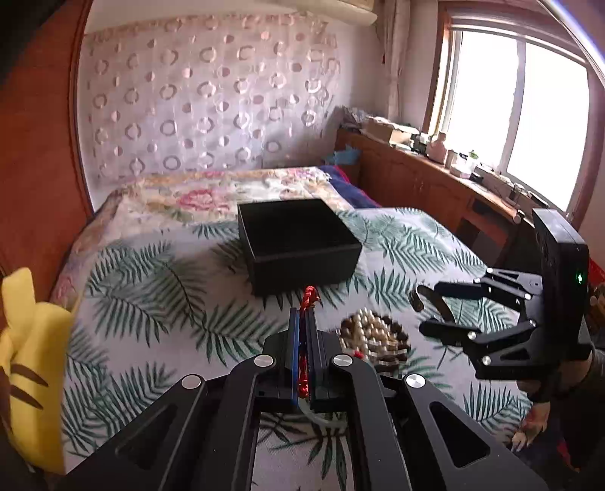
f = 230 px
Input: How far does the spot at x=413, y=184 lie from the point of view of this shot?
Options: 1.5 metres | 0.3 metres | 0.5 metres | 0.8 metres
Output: 1.5 metres
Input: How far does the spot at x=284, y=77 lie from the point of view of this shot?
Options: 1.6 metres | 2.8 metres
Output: 1.6 metres
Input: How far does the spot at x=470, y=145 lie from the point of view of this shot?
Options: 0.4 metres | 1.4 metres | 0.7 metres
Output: 1.4 metres
